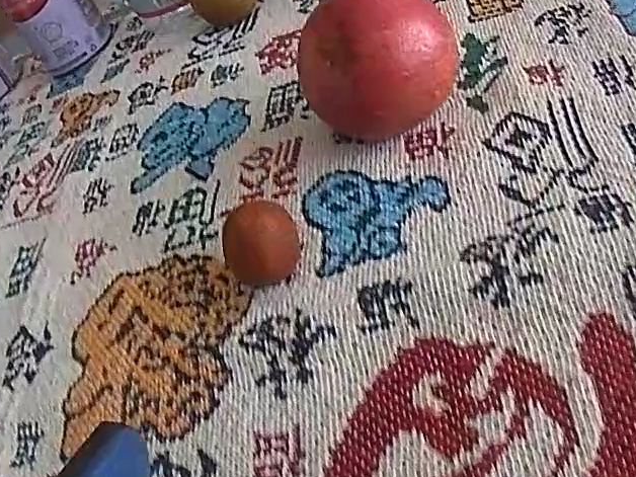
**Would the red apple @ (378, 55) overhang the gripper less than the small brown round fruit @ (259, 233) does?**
no

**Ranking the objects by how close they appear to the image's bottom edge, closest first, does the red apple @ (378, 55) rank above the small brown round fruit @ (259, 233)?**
no

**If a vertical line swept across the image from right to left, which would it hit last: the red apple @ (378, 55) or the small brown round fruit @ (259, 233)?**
the small brown round fruit

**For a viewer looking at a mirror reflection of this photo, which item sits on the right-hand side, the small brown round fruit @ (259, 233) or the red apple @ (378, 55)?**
the small brown round fruit

